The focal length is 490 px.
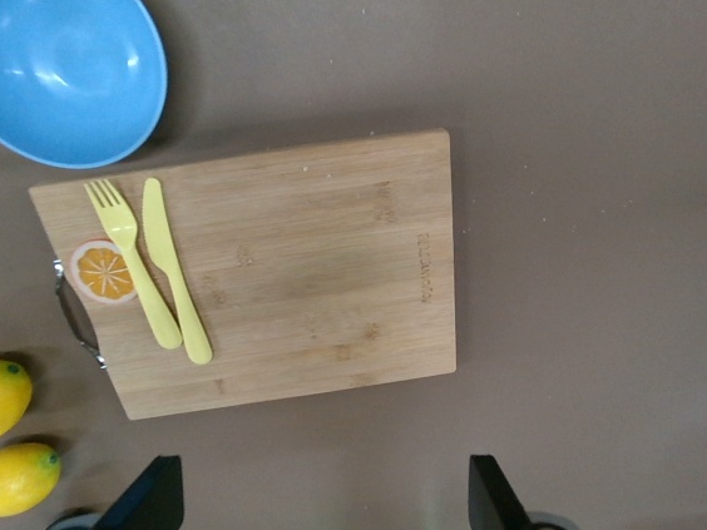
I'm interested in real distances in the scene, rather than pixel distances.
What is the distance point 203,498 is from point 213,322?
243 mm

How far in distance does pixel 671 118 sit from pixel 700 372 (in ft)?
0.97

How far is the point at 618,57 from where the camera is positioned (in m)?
0.38

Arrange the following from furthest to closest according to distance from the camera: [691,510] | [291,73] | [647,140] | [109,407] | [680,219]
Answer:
[691,510]
[109,407]
[680,219]
[647,140]
[291,73]

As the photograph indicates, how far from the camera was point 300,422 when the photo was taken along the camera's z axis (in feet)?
1.66

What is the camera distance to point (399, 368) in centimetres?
47.0

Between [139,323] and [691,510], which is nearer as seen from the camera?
[139,323]

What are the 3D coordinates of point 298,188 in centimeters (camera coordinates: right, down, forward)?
(-4.3, -6.1, 38.9)

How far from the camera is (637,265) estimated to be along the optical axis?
0.46 metres

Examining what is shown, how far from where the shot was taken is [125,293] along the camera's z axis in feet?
1.34

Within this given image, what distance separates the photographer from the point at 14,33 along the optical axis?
32.4 cm

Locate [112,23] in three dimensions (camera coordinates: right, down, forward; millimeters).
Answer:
(-161, -161, 329)

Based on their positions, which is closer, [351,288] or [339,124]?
[339,124]

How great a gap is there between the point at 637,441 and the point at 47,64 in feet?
2.26

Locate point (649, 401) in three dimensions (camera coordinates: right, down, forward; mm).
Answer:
(336, 155, 537)

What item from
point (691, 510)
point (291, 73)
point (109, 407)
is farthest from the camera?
point (691, 510)

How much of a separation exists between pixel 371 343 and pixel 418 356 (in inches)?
1.90

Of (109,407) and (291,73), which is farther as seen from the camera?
(109,407)

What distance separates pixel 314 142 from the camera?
1.269 feet

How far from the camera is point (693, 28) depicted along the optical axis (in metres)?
0.38

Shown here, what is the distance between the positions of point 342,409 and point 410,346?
10.7cm

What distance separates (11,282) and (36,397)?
0.13m

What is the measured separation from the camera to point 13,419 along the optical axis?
1.396ft
